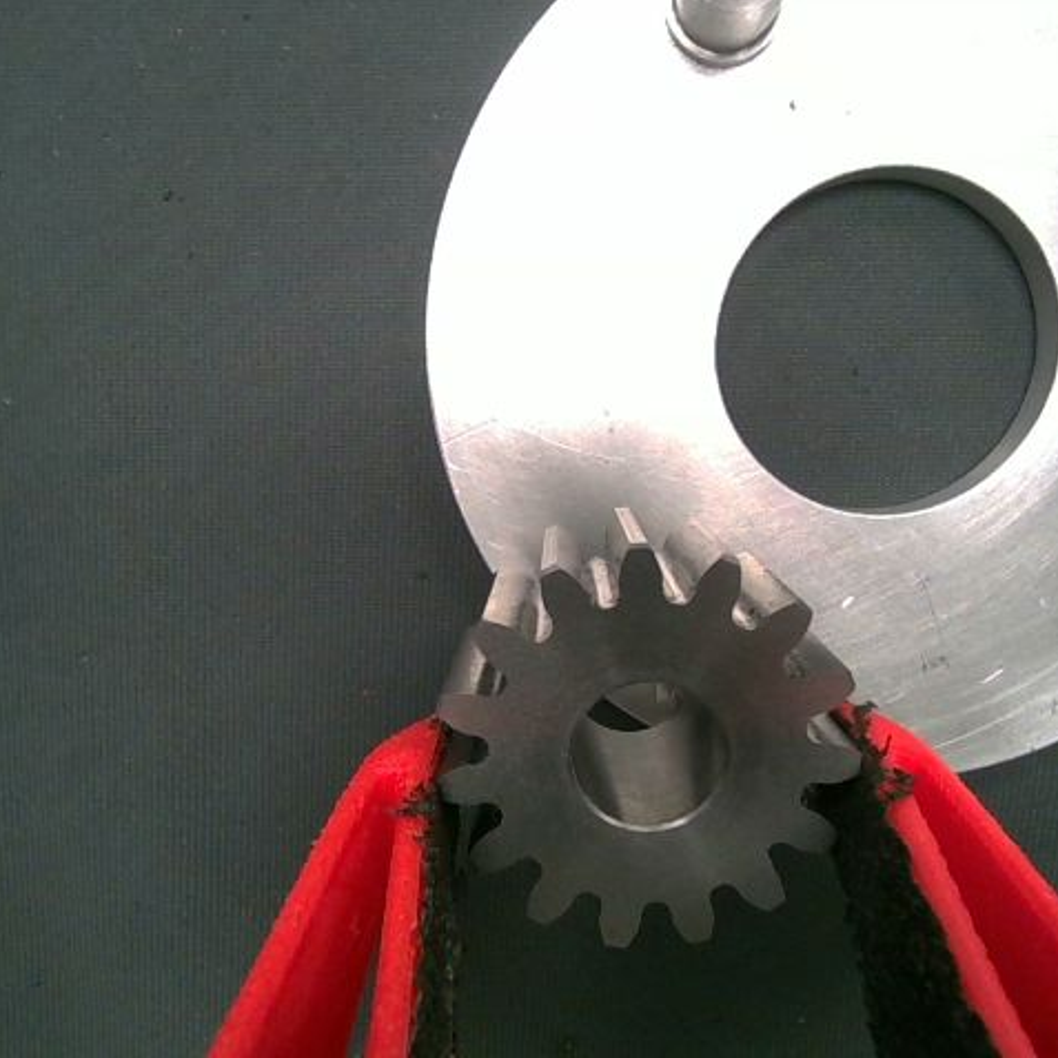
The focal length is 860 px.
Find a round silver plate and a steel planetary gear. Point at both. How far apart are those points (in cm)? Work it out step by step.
Round silver plate: pixel (1010, 608), depth ≈ 13.3 cm
Steel planetary gear: pixel (619, 764), depth ≈ 9.3 cm
Offset across the image ≈ 6.5 cm
Depth offset = 13.3 − 9.3 = 4.0 cm
Straight-line distance = √(offset across the image² + depth offset²) = √(6.5² + 4.0²) = 7.6 cm
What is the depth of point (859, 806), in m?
0.08
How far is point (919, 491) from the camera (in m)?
0.14
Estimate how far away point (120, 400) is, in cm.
13.7
